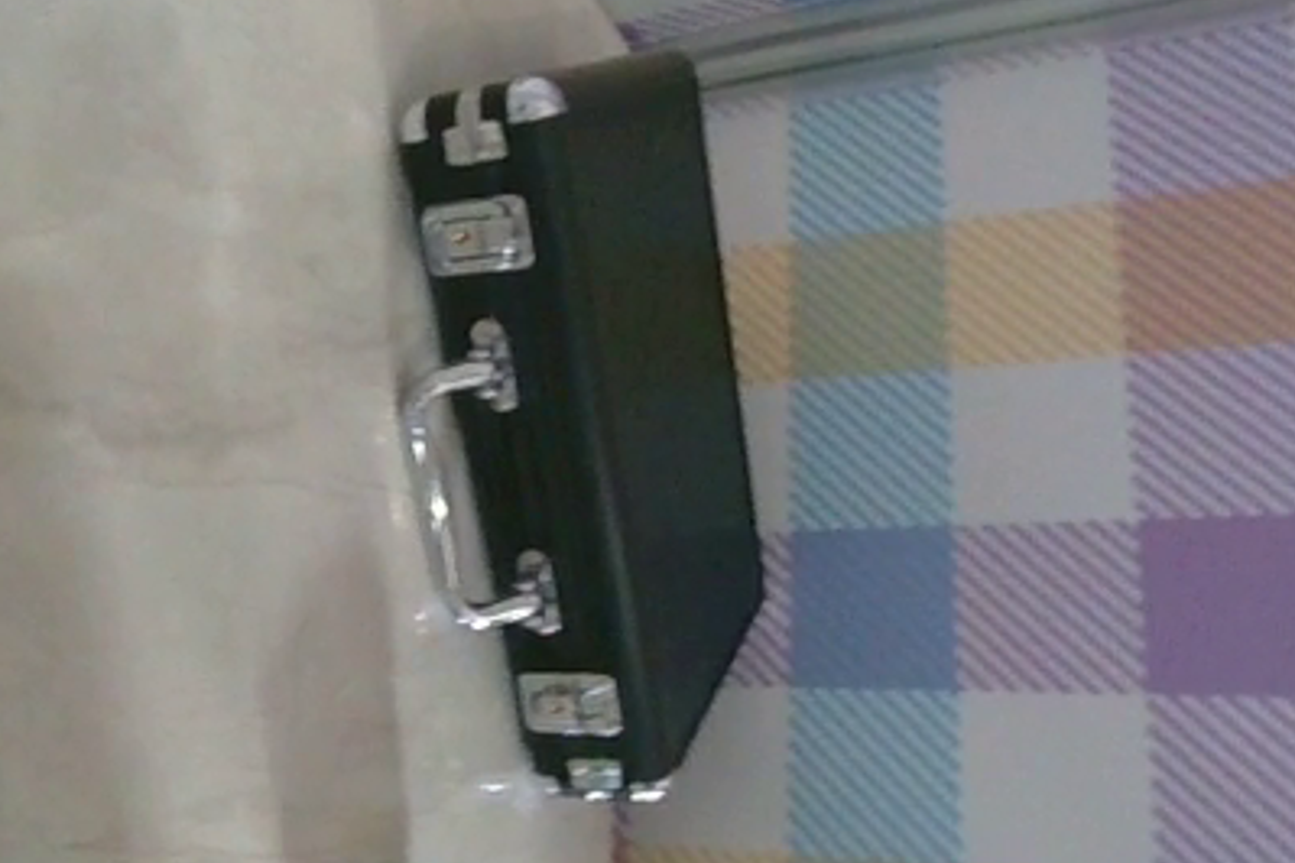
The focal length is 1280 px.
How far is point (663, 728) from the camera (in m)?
0.533
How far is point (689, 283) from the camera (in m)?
0.592
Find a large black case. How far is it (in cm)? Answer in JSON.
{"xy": [559, 183], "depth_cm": 46.3}
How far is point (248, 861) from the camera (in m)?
0.385
